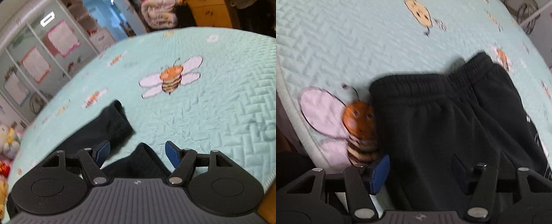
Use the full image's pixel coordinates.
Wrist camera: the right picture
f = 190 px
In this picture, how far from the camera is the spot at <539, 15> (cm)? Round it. That's 171cm.
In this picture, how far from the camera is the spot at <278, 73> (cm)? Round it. That's 17cm.
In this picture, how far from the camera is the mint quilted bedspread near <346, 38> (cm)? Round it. That's 25cm.
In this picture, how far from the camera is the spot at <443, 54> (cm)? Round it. That's 37cm.
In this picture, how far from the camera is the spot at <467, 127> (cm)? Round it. That's 25cm.
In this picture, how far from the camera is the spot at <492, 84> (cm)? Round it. That's 35cm.
